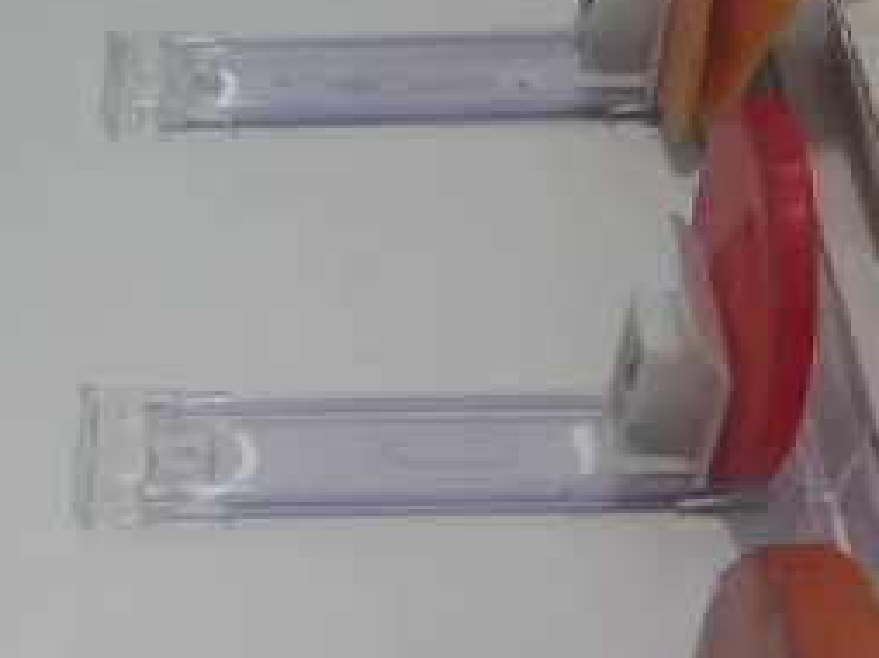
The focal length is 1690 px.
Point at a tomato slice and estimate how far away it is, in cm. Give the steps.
Location: (759, 188)
Edges: (747, 107), (772, 476)
Apparent size = √((772 - 747)² + (476 - 107)²) = 370 px
Physical size ≈ 7.7 cm
Depth = focal length × physical size / apparent size = 1690 × 7.7 / 370 = 35.2 cm
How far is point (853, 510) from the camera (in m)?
0.387
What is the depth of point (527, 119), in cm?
47.3
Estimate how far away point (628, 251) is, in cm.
44.2
